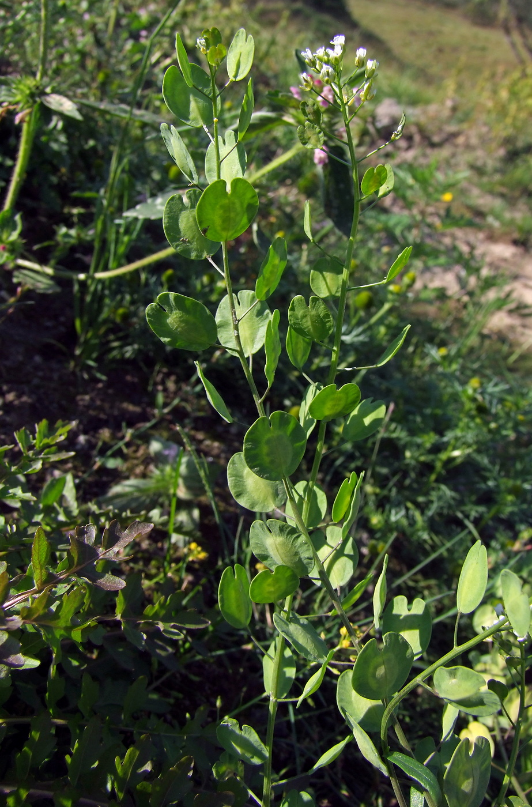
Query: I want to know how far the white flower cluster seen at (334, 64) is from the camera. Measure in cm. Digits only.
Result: 14.8
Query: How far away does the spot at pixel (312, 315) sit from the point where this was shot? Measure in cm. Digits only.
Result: 15.9
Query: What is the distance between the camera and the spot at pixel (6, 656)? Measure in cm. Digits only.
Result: 15.0
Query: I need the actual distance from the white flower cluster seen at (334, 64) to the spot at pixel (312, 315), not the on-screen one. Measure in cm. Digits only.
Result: 4.9
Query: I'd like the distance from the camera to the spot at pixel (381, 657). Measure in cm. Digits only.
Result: 14.4
